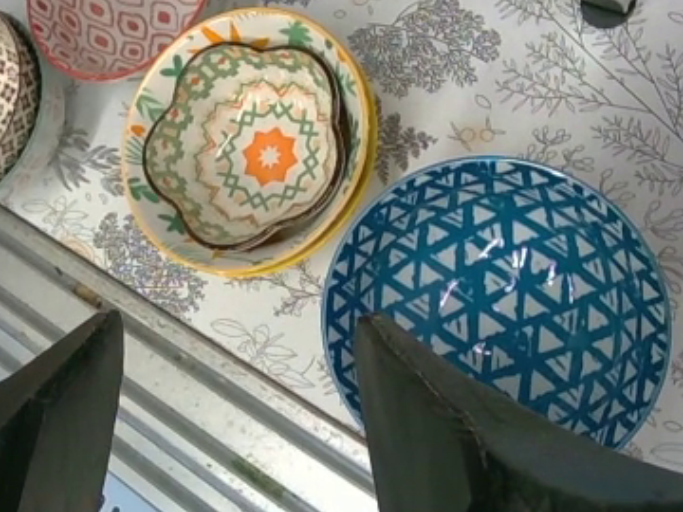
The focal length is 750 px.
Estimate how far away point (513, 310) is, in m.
0.299
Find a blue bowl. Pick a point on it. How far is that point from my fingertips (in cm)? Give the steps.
Where the fingertips would meet: pixel (236, 306), depth ~ 14.9 cm
Blue bowl: pixel (501, 260), depth ~ 30.0 cm
Forward = object depth - fingertip depth = 30.0 - 14.9 = 15.1 cm
Right of the fingertips ~ 10.6 cm
Down from the fingertips ~ 0.1 cm
Total distance = sqrt(forward**2 + right**2 + down**2) = sqrt(15.1**2 + 10.6**2 + 0.1**2) = 18.4 cm
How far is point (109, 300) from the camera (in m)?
0.425
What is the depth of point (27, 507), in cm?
8.6
